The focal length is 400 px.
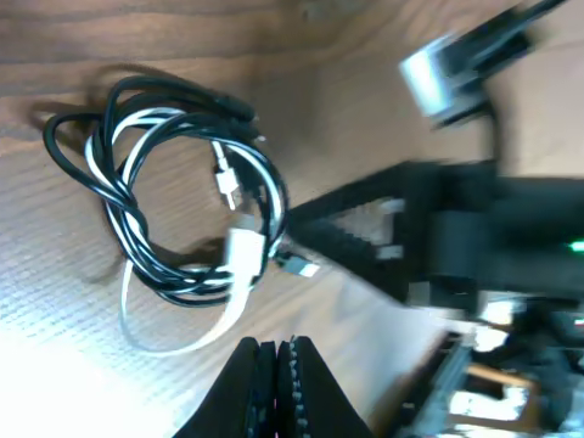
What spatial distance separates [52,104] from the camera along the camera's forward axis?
0.602 feet

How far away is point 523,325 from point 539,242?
1.893 meters

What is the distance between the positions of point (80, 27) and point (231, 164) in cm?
11.2

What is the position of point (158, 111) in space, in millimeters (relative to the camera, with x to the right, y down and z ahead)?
(-73, -59, 214)

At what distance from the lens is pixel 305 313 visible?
0.334 metres

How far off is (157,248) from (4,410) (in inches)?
4.13

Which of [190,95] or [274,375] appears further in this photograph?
[190,95]

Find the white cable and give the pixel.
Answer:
(239, 248)

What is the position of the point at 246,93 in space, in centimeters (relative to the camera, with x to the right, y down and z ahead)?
(-3.1, -8.6, 26.9)

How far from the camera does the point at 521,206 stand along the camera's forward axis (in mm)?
169

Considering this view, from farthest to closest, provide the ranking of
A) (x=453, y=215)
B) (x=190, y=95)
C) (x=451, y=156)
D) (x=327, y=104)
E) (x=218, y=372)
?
(x=451, y=156) > (x=327, y=104) > (x=218, y=372) > (x=190, y=95) > (x=453, y=215)

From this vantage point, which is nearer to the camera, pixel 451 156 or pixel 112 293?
pixel 112 293

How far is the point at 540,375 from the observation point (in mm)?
1598

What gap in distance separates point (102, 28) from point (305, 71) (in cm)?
15.7

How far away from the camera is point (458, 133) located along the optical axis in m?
0.536

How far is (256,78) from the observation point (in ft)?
0.899

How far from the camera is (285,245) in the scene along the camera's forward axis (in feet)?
1.003

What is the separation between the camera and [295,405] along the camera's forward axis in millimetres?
68
